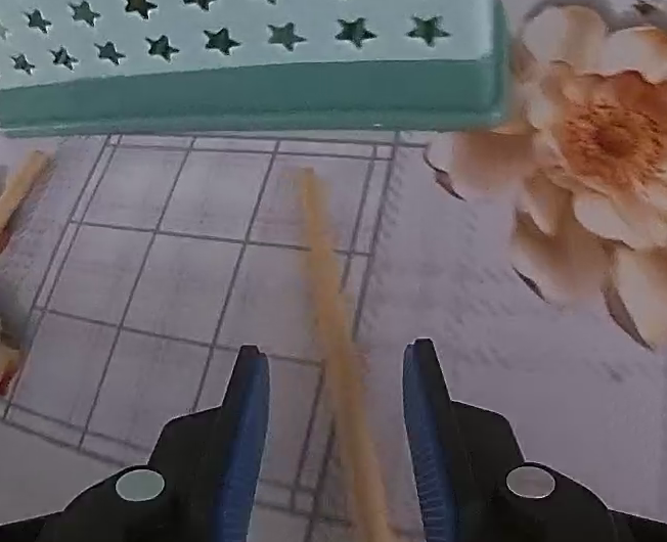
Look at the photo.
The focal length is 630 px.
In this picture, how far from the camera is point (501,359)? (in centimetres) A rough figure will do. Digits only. 13
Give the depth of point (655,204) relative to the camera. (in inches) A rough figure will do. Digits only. 6
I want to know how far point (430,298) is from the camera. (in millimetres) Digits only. 146
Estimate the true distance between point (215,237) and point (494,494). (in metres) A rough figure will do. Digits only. 0.11
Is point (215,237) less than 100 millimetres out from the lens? No.
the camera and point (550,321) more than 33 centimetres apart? No.
